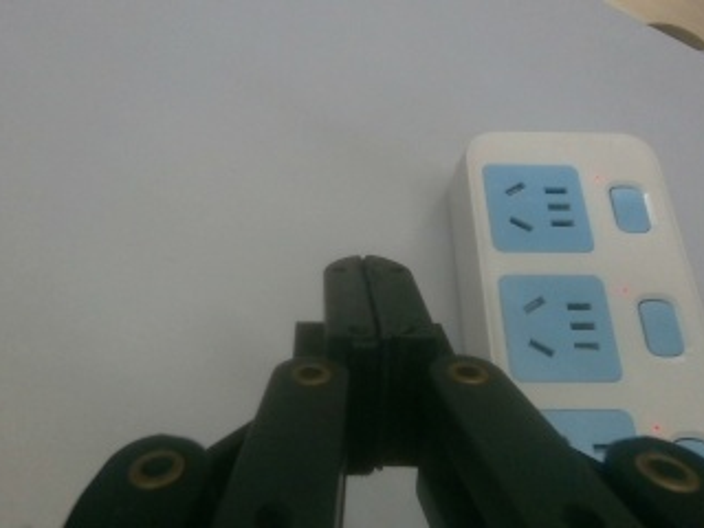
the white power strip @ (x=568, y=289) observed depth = 158 mm
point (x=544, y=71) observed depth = 229 mm
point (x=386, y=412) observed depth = 81 mm
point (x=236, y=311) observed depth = 177 mm
